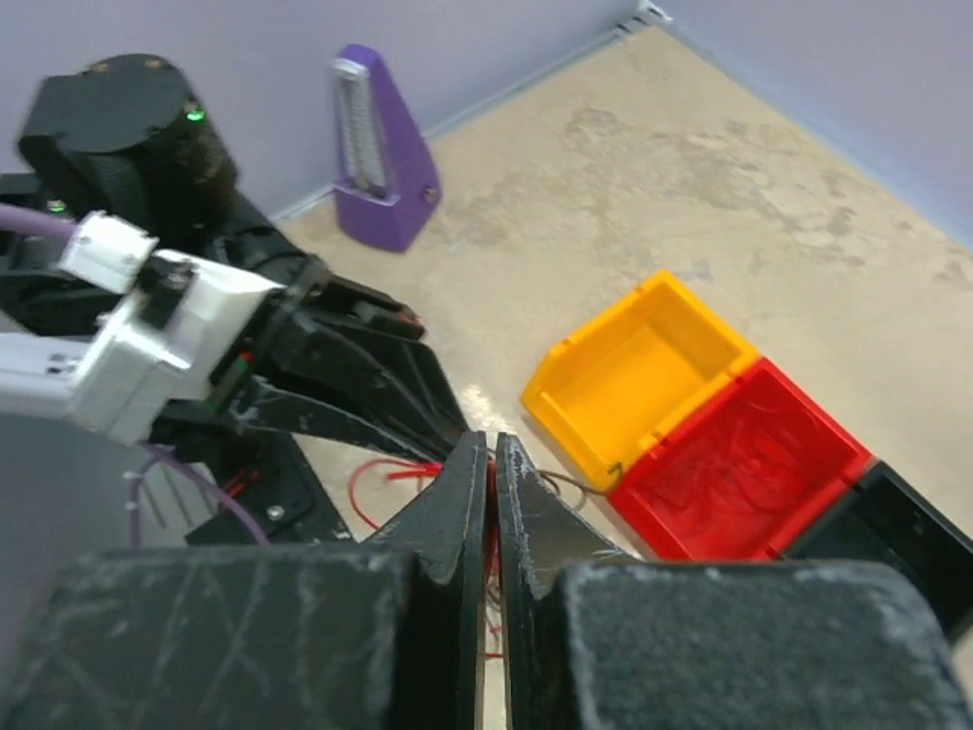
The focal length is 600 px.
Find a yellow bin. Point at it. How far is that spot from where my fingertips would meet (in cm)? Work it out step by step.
Where the fingertips would meet: at (492, 446), depth: about 14.9 cm
Yellow bin: at (627, 379), depth: about 59.9 cm
Forward = object depth - fingertip depth = 59.9 - 14.9 = 45.0 cm
Right of the fingertips: about 13.0 cm
Down from the fingertips: about -1.3 cm
Straight-line distance = sqrt(forward^2 + right^2 + down^2) = sqrt(45.0^2 + 13.0^2 + (-1.3)^2) = 46.9 cm
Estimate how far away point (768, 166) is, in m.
0.71
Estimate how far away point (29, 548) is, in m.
0.55
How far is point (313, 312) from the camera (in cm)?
24.1
